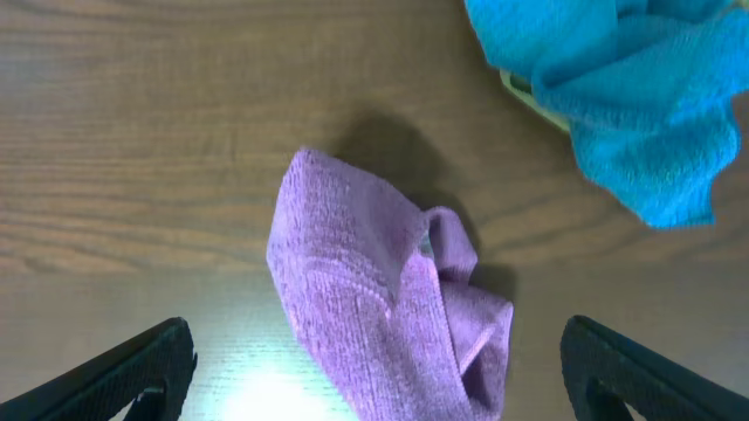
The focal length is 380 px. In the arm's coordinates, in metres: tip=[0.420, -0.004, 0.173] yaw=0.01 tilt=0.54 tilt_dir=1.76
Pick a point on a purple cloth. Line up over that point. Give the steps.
Purple cloth: at (402, 331)
Going straight down, the gripper lands at: (388, 304)
Error right in the image ≈ 0.005 m
Error up in the image ≈ -0.024 m
Image right, in the arm's axes = (cos(yaw), sin(yaw)) = (cos(0.01), sin(0.01)) = (1.000, 0.010)
Image up, in the arm's axes = (-sin(yaw), cos(yaw)) = (-0.010, 1.000)
Move = error right × image right + error up × image up = 0.005 × (1.000, 0.010) + (-0.024) × (-0.010, 1.000) = (0.005, -0.024) m
Goal = tip + move = (0.420, -0.004) + (0.005, -0.024) = (0.425, -0.028) m
Length of the move = √(0.005² + (-0.024)²) = 0.025 m
Lined up already (within 0.02 m)? 0.025 ≥ 0.02, so no
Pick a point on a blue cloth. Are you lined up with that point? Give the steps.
Blue cloth: at (633, 64)
Going straight down, the gripper lands at: (388, 304)
Error right in the image ≈ 0.124 m
Error up in the image ≈ 0.120 m
Image right, in the arm's axes = (cos(yaw), sin(yaw)) = (cos(0.01), sin(0.01)) = (1.000, 0.010)
Image up, in the arm's axes = (-sin(yaw), cos(yaw)) = (-0.010, 1.000)
Move = error right × image right + error up × image up = 0.124 × (1.000, 0.010) + 0.120 × (-0.010, 1.000) = (0.123, 0.121) m
Goal = tip + move = (0.420, -0.004) + (0.123, 0.121) = (0.543, 0.117) m
Length of the move = √(0.123² + 0.121²) = 0.173 m
Lined up (within 0.02 m)? 0.173 ≥ 0.02, so no
